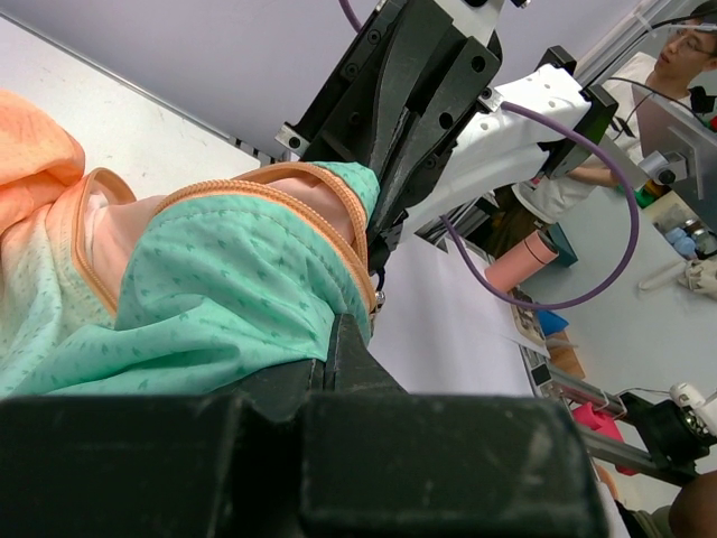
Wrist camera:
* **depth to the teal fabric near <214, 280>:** 0.112 m
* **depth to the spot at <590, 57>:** 0.651 m
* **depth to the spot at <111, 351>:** 0.107 m
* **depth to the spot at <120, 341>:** 0.106 m
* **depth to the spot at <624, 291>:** 2.217 m
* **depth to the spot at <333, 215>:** 0.151 m
